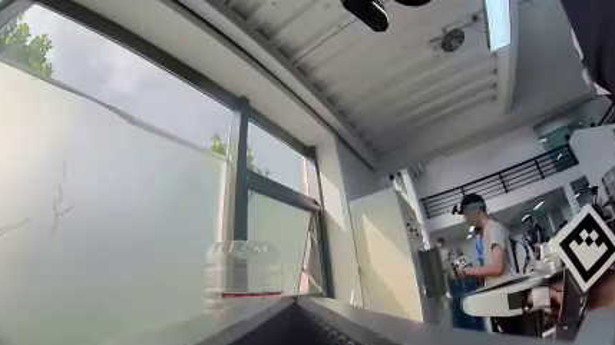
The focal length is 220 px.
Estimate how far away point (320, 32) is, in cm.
144.3
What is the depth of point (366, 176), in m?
2.582
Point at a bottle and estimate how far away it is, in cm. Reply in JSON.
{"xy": [242, 269], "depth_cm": 55.4}
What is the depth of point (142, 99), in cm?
102.2
